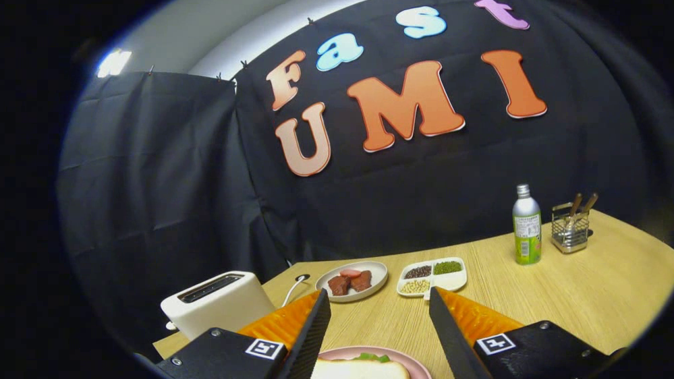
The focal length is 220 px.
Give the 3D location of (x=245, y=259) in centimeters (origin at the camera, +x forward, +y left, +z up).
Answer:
(100.3, 47.5, -39.1)

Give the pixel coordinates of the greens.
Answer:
[372,357]

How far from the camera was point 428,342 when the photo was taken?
9.27 inches

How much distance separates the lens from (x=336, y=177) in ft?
2.940

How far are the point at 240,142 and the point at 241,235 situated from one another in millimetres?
615

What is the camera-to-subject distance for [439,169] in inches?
26.37

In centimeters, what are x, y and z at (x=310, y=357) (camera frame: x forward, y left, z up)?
(7.7, 1.9, -9.2)

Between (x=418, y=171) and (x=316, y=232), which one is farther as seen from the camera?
(x=316, y=232)

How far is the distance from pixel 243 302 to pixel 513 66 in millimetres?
1057

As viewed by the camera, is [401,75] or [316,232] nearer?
[401,75]

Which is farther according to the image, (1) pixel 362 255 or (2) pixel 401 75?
(1) pixel 362 255

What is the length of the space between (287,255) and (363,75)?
41.37 inches

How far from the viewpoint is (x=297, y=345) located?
0.073m

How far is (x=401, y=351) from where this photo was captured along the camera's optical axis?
0.236 metres

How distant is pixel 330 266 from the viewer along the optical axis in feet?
2.401

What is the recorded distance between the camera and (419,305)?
0.351 m

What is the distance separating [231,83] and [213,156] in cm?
67.6

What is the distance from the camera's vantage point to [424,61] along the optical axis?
2.054ft
